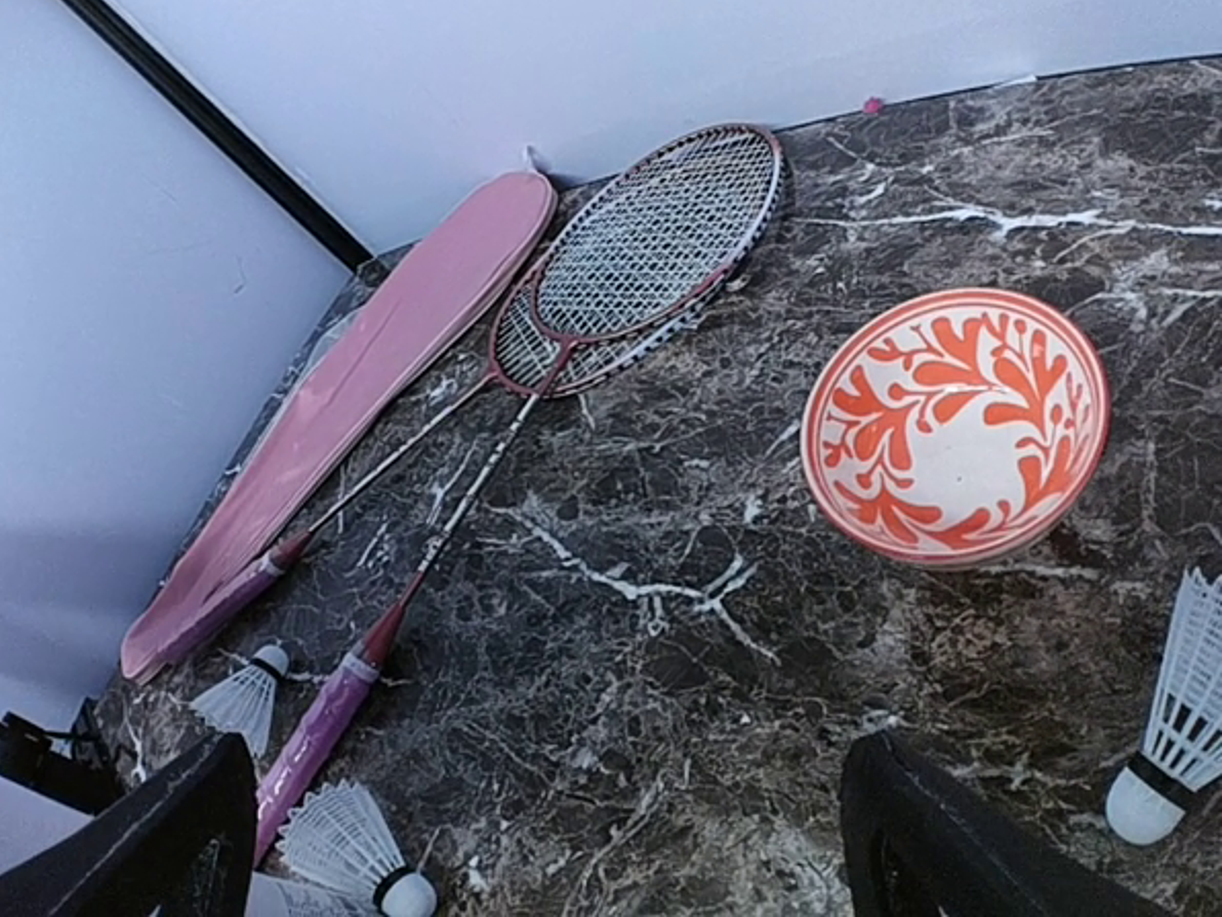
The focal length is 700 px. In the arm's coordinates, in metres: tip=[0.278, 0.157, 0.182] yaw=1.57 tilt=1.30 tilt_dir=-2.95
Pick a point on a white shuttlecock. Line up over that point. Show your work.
White shuttlecock: pixel (335, 844)
Where the gripper would land: (846, 873)
Gap right in the picture ≈ -0.278 m
Gap up in the picture ≈ 0.047 m
Picture right, in the arm's axes = (cos(yaw), sin(yaw)) = (cos(1.57), sin(1.57)) = (0.001, 1.000)
Picture up, in the arm's axes = (-sin(yaw), cos(yaw)) = (-1.000, 0.001)
Move = gap right * picture right + gap up * picture up = -0.278 * (0.001, 1.000) + 0.047 * (-1.000, 0.001) = (-0.047, -0.278) m
Target = tip + move = (0.278, 0.157) + (-0.047, -0.278) = (0.231, -0.121) m
Distance to move = sqrt((-0.047)^2 + (-0.278)^2) = 0.282 m
Lined up already (within 0.02 m)? 0.282 >= 0.02, so no
